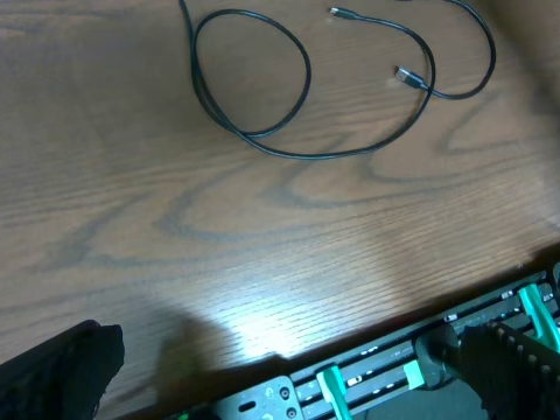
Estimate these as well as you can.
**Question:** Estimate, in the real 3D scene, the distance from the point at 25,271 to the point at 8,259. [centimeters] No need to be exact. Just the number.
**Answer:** 2

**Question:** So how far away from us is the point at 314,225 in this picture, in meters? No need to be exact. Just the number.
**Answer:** 0.39

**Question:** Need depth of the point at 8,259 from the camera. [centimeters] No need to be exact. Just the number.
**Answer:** 35

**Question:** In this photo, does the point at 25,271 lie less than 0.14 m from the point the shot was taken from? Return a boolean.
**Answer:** False

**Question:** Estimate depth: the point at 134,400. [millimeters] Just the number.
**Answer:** 350

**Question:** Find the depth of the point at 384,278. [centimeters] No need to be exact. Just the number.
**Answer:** 39

